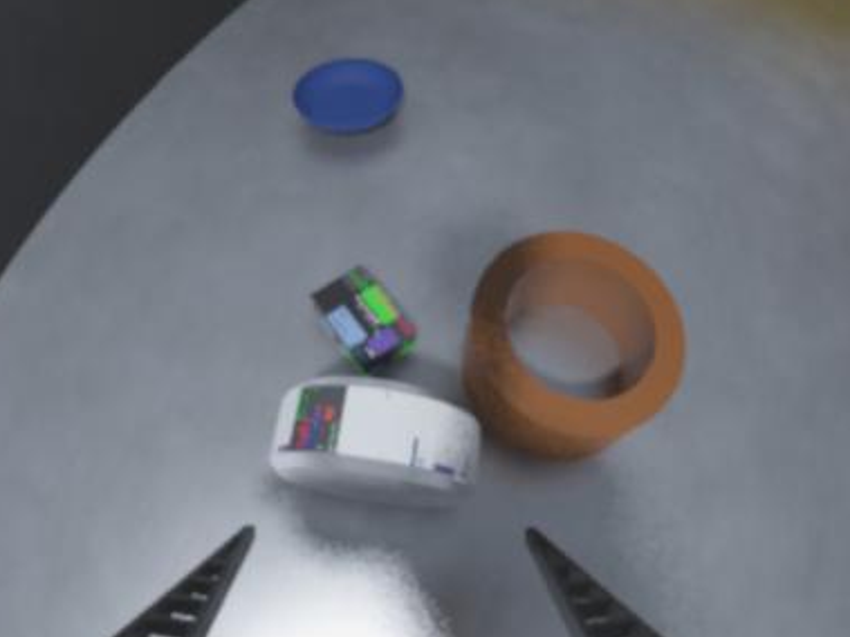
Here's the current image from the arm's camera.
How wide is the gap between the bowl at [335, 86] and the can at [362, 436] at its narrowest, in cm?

20

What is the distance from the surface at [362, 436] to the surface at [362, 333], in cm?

9

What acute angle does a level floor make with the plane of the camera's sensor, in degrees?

27

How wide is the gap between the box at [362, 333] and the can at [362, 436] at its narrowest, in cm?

3

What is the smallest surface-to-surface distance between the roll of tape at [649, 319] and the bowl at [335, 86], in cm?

14

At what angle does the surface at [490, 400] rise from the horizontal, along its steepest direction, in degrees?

89

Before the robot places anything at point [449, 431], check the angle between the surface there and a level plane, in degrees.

42

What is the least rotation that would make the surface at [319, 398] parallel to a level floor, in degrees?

29

